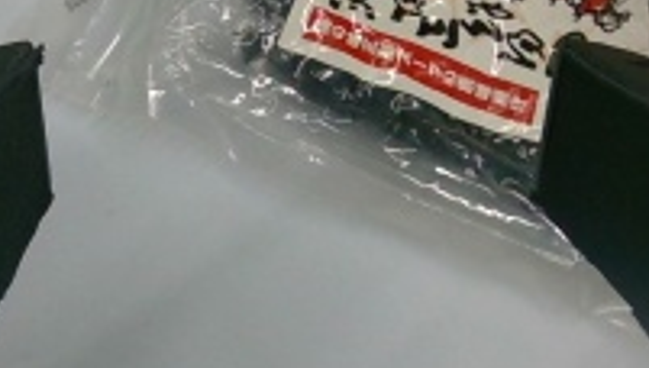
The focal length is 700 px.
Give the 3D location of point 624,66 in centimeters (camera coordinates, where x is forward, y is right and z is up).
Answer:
(9.9, 4.1, 1.6)

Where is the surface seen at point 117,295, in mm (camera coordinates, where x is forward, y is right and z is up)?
(194, -58, -31)

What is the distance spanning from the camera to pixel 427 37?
0.773ft

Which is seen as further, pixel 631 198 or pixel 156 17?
pixel 156 17

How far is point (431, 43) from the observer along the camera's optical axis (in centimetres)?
23.5

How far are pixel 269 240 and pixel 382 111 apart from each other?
54mm

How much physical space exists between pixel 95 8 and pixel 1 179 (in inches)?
6.23

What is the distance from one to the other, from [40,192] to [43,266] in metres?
0.103

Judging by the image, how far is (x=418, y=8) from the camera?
24.0 cm

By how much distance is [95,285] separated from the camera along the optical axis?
19.4cm

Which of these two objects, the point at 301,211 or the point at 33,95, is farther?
the point at 301,211

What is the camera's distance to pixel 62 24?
225 mm

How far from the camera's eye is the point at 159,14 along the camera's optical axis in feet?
0.739

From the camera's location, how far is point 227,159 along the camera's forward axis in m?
0.219

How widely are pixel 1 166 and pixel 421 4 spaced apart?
0.597 ft

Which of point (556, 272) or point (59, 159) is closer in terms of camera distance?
point (59, 159)

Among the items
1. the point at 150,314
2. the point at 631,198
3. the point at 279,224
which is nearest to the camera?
the point at 631,198

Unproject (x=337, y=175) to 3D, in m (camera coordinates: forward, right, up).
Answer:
(0.225, 0.003, 0.003)

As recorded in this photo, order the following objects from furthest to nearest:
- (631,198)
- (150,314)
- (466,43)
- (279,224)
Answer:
(466,43), (279,224), (150,314), (631,198)

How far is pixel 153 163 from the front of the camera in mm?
214

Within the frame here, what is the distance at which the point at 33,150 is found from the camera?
0.315 feet

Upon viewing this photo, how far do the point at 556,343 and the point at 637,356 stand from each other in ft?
0.085

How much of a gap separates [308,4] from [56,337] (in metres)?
0.129
